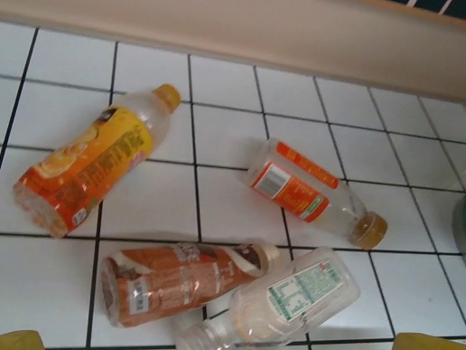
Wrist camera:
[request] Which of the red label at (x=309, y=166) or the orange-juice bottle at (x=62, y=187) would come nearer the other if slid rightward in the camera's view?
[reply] the orange-juice bottle
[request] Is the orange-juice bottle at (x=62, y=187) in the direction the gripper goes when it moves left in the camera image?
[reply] yes
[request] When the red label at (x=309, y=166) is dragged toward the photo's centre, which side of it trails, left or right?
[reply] right
